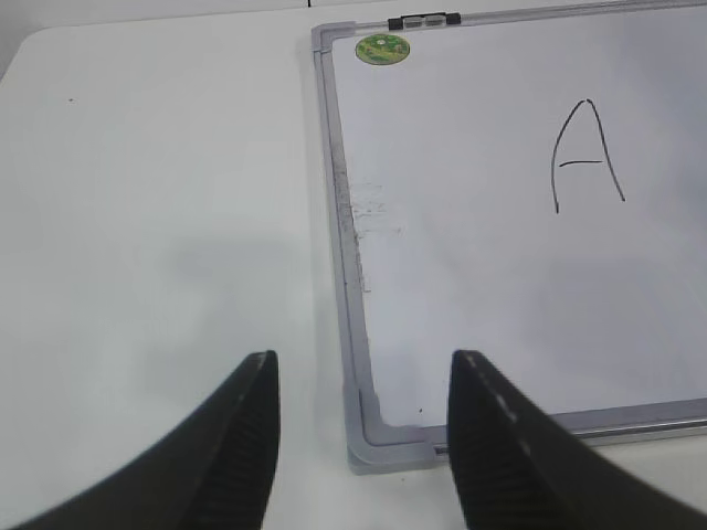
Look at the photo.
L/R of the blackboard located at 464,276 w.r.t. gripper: Right.
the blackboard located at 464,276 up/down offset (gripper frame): 80 millimeters down.
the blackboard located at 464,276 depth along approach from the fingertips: 240 millimeters.
